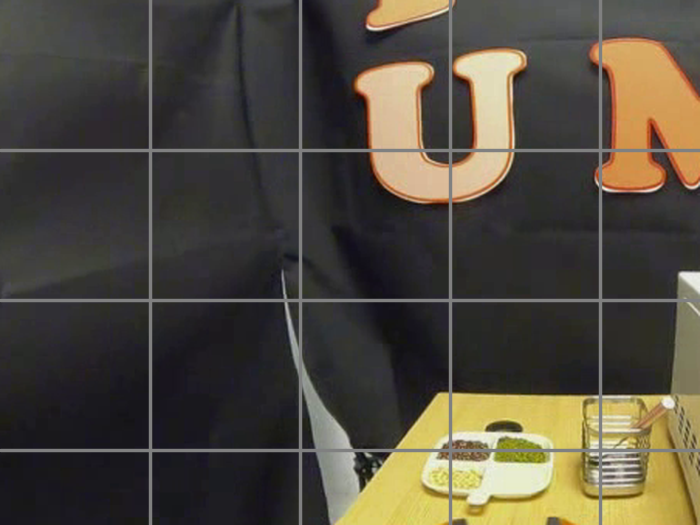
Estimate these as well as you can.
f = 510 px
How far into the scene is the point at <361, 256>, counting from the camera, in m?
About 1.022m from the camera.
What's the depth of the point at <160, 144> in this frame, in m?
It's roughly 0.838m from the lens.
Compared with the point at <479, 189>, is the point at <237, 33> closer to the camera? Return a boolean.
False
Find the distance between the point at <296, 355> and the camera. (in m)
The depth is 1.077m.
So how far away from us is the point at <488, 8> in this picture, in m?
About 0.787m from the camera.
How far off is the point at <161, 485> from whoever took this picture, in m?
It's roughly 0.717m from the lens.
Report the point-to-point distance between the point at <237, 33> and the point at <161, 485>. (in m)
I'd say 1.038m.
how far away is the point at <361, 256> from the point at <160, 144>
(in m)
They're about 0.479m apart.
